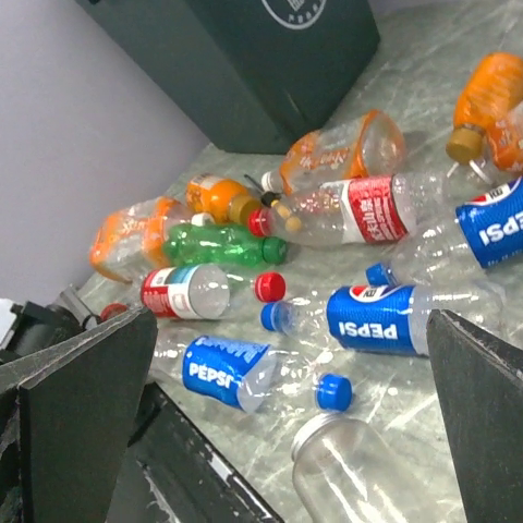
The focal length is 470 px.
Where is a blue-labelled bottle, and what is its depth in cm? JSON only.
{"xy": [369, 318], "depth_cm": 38.1}
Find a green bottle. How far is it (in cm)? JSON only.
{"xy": [199, 244], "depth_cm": 57.8}
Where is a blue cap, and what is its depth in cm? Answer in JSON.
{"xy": [333, 389], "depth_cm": 39.1}
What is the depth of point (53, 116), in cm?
70.6
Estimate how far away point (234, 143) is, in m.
0.756
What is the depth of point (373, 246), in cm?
50.4
